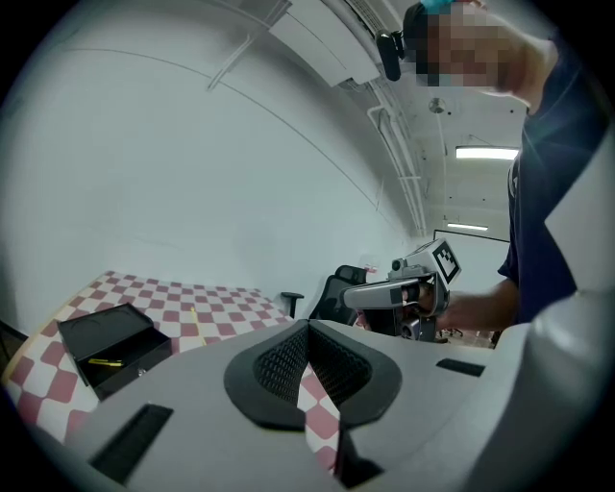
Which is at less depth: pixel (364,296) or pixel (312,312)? pixel (364,296)
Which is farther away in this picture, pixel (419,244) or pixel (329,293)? pixel (419,244)
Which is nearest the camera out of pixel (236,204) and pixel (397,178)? pixel (236,204)
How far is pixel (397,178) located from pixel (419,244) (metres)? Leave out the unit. 2.64
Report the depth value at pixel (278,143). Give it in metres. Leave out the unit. 1.00
